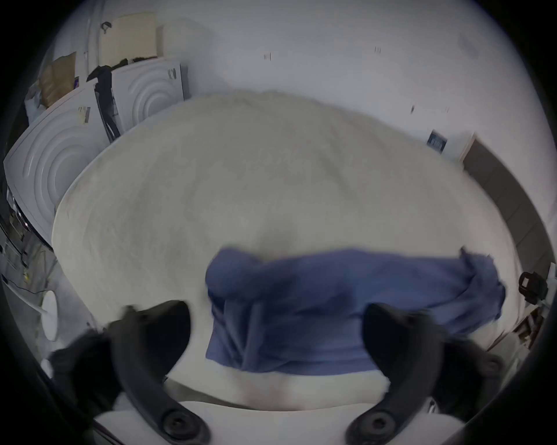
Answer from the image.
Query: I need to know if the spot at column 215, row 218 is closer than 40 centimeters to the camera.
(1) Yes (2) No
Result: 1
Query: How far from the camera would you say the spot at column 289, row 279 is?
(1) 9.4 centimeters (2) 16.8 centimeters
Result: 2
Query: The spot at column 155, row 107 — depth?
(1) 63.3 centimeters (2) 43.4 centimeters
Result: 1
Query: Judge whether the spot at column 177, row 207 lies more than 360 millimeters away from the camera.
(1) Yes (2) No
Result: 2
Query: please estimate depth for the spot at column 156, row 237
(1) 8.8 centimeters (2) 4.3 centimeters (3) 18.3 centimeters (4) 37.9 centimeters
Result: 3
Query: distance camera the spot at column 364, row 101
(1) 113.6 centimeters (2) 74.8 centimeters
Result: 2
